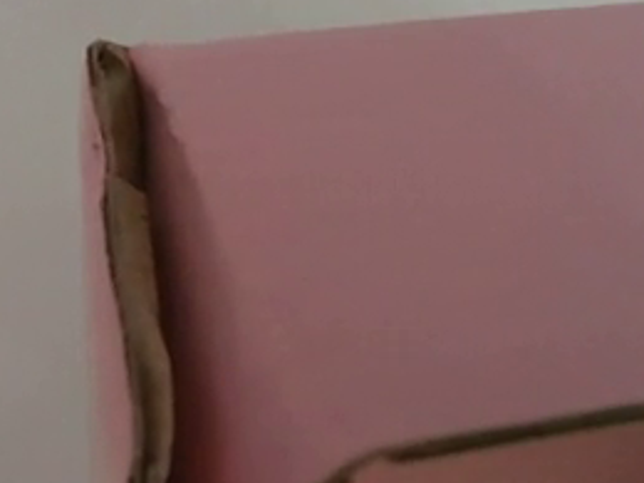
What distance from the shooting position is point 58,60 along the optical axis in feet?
1.061

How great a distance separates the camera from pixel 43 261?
0.981 ft

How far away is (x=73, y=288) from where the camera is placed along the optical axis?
30.2cm

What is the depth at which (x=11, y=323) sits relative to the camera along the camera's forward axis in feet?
0.942

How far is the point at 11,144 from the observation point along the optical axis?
0.304 m

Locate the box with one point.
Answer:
(538, 278)
